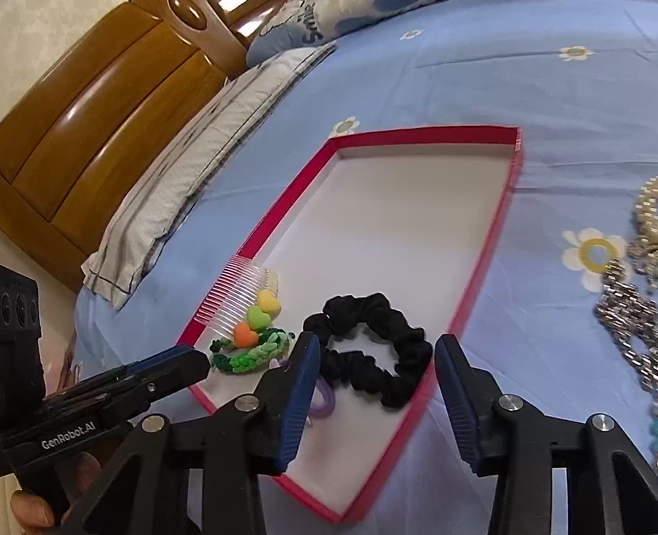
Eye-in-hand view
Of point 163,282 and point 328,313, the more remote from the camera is point 163,282.
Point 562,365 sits 13 cm from the camera.
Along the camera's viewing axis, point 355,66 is 54 cm out.
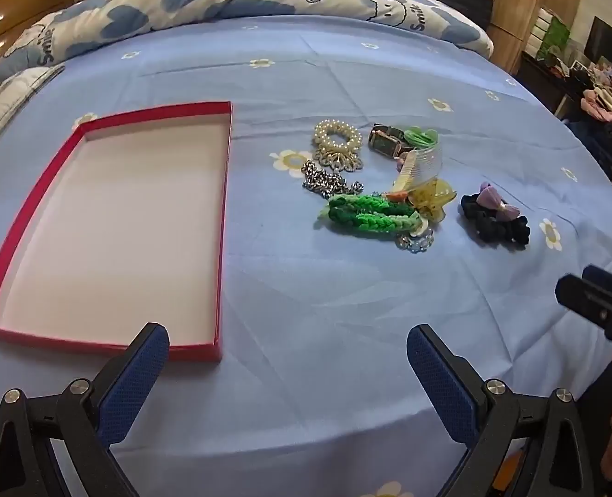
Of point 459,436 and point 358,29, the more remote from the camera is point 358,29.
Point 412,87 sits 45 cm from the camera.
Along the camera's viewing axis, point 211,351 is 14 cm out.
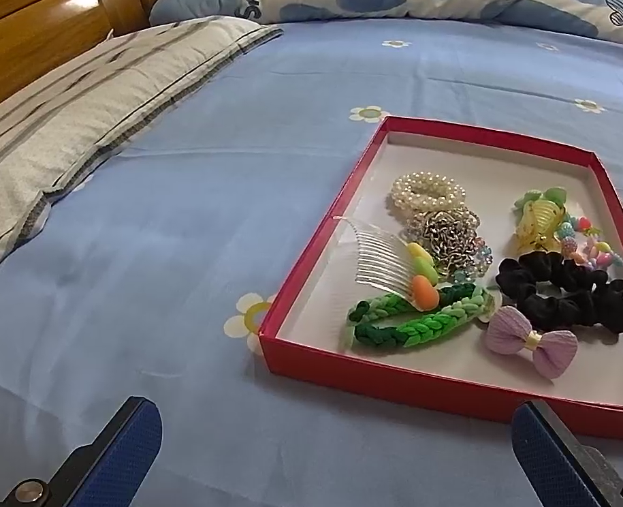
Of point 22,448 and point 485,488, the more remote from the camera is point 22,448.
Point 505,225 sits 29 cm from the camera.
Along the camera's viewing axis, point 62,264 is 30 cm out.
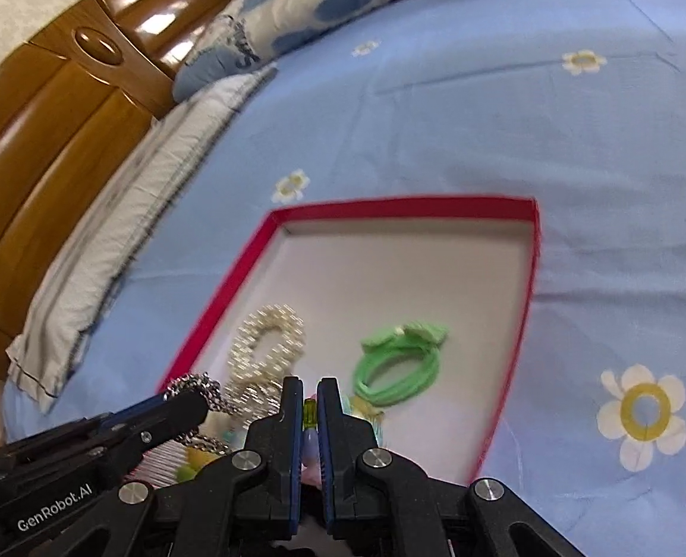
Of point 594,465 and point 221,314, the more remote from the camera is point 221,314.
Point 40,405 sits 39 cm from the camera.
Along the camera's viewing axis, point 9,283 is 59 cm out.
